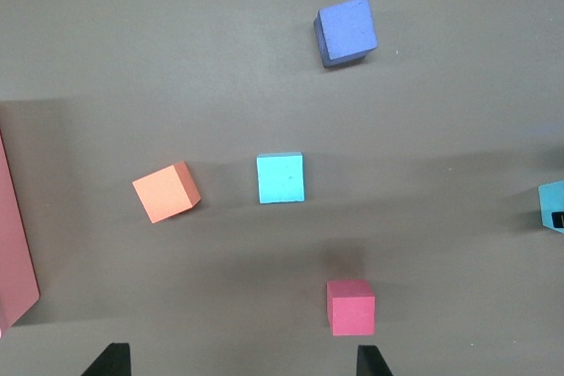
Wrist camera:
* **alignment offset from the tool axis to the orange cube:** 120 millimetres left, then 54 millimetres up
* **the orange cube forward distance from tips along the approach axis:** 338 millimetres
